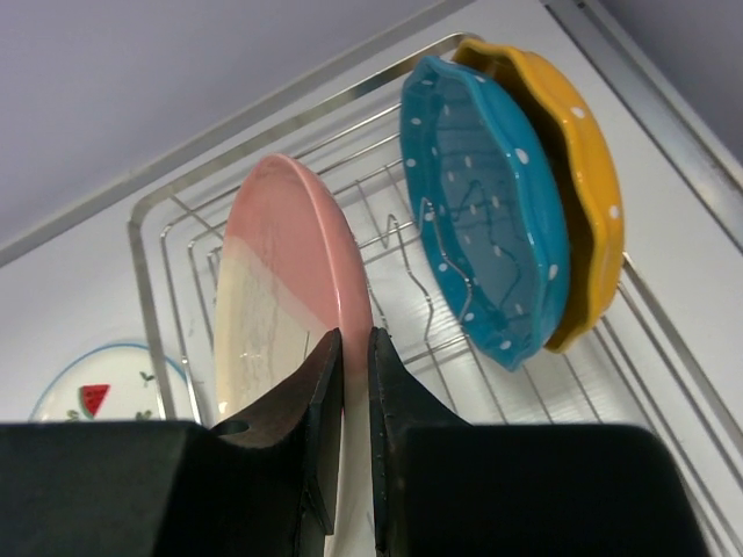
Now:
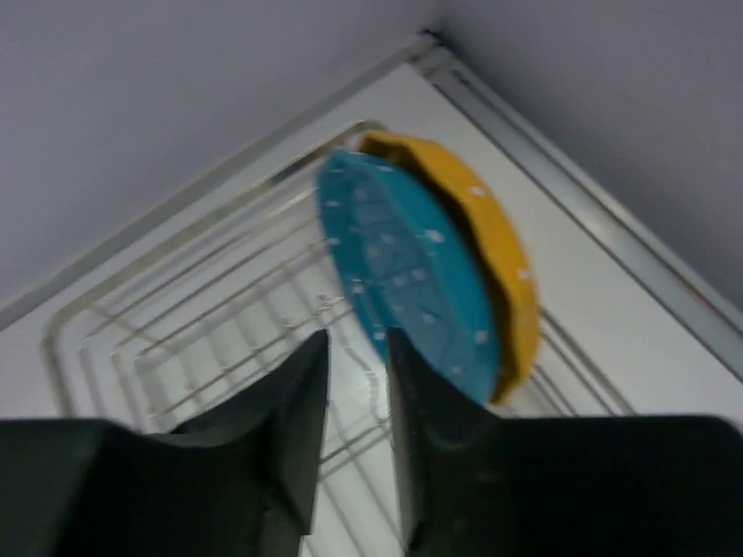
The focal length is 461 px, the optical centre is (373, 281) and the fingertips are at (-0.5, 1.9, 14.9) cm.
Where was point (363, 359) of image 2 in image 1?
[425, 287]
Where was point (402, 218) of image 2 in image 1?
[490, 132]
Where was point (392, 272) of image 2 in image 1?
[468, 199]
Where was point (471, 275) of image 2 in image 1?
[554, 206]
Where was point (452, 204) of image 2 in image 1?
[547, 127]
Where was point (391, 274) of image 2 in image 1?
[466, 202]
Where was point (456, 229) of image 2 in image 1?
[546, 156]
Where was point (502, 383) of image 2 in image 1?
[566, 328]
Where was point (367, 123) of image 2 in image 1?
[465, 35]
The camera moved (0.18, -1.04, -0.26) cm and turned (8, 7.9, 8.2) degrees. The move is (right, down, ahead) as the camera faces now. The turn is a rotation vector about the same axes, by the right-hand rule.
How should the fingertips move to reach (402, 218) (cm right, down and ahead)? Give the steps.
In image 1: (490, 132)
Lens distortion: small, but the parallax is too slight for a reliable depth
Depth by eye ≈ 22.1 cm
Right of the camera = (x − centre x) × depth ÷ focal length = (402 − 373) × 22.1 ÷ 461 = 1.4 cm
Down from the camera = (y − centre y) × depth ÷ focal length = (218 − 281) × 22.1 ÷ 461 = -3.0 cm
From the fingertips = (right, down, depth) − fingertips = (1.4, -3.0, 22.1) − (-0.5, 1.9, 14.9) = (1.9, -4.9, 7.2) cm
Would the fingertips close on that exact spot? no
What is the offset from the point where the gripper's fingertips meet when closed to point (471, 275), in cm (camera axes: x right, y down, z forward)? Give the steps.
In image 1: (554, 206)
Lens distortion: small
Without the rotation = (554, 206) rotated by (-8, -7.9, -8.2) degrees = (475, 253)
Parallax in y = 253 − 275 = -22 px
Pixels from centre = 253 − 281 = -28 px
Depth = (focal length × move down − pixels from centre × move ahead) ÷ parallax = (461 × (-1.04) − (-28) × (-0.26)) ÷ (-22) = (-479.44 − 7.28) ÷ (-22) = -486.72 ÷ (-22) = 22.1 cm
Right of the camera = (x − centre x) × depth ÷ focal length = (471 − 373) × 22.1 ÷ 461 = 4.7 cm
Down from the camera = (y − centre y) × depth ÷ focal length = (275 − 281) × 22.1 ÷ 461 = -0.3 cm
From the fingertips = (right, down, depth) − fingertips = (4.7, -0.3, 22.1) − (-0.5, 1.9, 14.9) = (5.2, -2.2, 7.2) cm
Would the fingertips close on that exact spot? no
